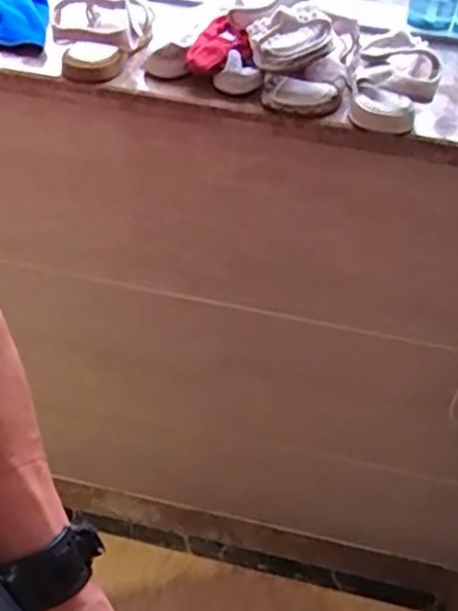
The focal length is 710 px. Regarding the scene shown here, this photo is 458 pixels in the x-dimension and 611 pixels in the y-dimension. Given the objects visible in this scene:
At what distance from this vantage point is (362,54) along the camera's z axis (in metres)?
0.73

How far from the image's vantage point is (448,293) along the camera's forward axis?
860mm

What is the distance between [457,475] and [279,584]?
0.36 metres

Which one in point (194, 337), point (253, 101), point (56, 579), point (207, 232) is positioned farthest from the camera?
point (194, 337)

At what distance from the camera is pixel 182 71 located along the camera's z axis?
74.5 cm

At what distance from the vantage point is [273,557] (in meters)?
1.25

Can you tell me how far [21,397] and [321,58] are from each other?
1.487 feet

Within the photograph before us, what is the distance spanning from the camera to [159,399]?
1.12 metres

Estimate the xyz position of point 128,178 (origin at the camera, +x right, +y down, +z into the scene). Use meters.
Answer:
(-0.119, -0.150, 0.826)

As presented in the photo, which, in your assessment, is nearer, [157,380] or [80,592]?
[80,592]

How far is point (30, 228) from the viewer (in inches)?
35.67

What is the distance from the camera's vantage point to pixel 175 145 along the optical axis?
77.6 centimetres

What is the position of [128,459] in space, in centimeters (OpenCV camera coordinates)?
(-17.3, 26.4, 120.7)

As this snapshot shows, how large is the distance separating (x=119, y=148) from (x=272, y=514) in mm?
727

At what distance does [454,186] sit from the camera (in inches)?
29.45

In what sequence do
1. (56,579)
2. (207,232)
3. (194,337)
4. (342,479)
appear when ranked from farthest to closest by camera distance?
(342,479), (194,337), (207,232), (56,579)

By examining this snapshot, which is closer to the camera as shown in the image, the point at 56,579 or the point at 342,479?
the point at 56,579

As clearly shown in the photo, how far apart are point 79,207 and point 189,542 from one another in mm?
685

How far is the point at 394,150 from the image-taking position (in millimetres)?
716

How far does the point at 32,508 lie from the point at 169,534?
91.2 centimetres

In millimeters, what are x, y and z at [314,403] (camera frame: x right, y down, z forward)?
(126, 145, 1051)

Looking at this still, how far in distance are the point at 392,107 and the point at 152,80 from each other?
10.02 inches

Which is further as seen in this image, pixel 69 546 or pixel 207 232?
pixel 207 232
